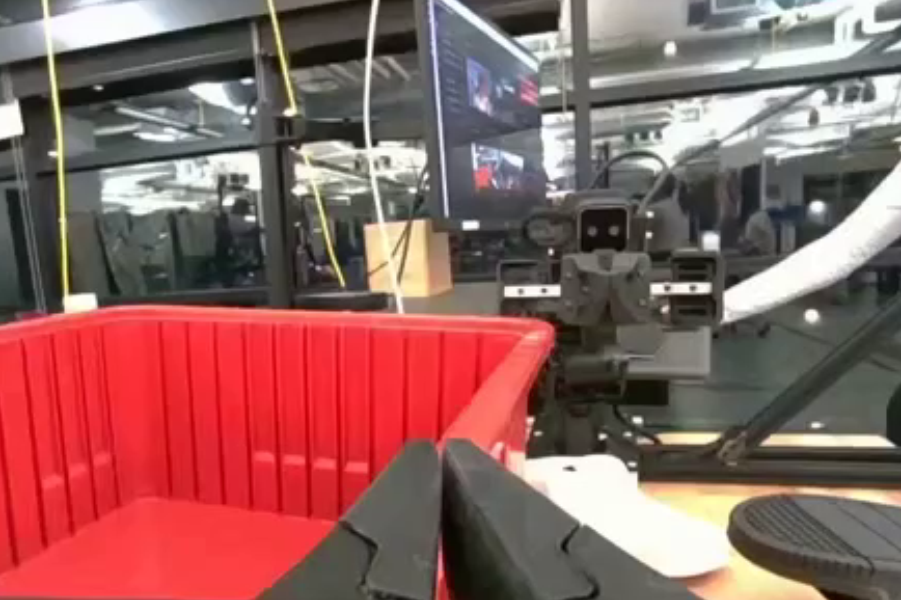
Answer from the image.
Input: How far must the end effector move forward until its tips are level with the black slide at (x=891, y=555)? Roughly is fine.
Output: approximately 9 inches
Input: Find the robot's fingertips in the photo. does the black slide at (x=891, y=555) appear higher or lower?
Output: lower
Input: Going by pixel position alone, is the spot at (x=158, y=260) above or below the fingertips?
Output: above
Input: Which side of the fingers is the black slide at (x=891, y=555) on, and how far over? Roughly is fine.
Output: 12 inches to the right
